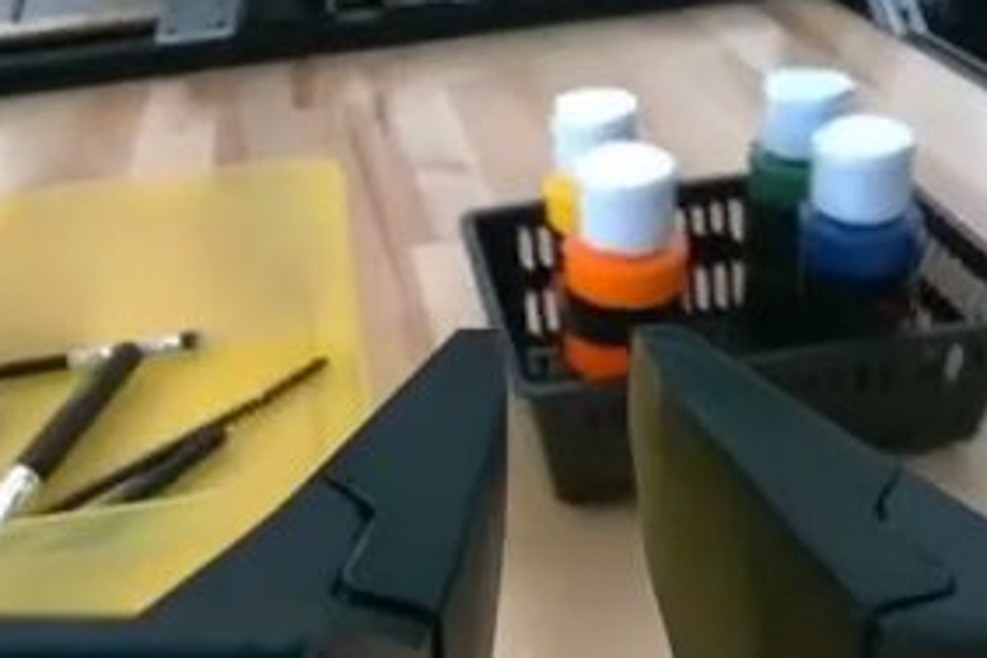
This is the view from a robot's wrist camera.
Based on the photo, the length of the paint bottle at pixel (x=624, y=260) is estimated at 6.4 centimetres.
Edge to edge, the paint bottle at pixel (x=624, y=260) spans 3.4 centimetres.
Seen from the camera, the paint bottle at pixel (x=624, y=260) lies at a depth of 30.6 centimetres.
